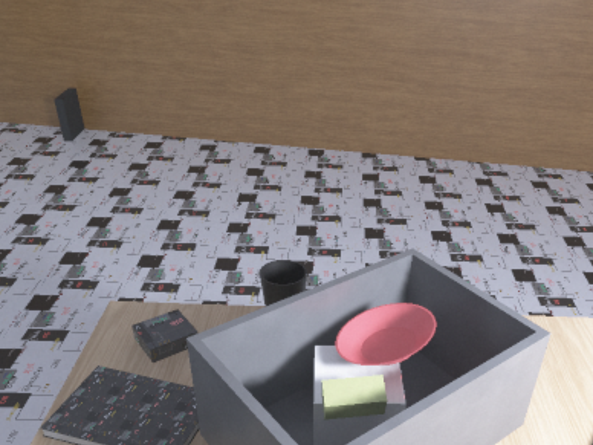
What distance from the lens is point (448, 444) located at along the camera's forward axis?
2.282ft

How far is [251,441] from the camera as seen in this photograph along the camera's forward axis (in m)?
0.657

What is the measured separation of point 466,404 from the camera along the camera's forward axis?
2.229 ft

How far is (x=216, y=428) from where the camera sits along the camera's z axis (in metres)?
0.750

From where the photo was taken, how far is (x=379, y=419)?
741mm

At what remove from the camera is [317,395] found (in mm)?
743

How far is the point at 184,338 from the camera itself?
0.966 metres
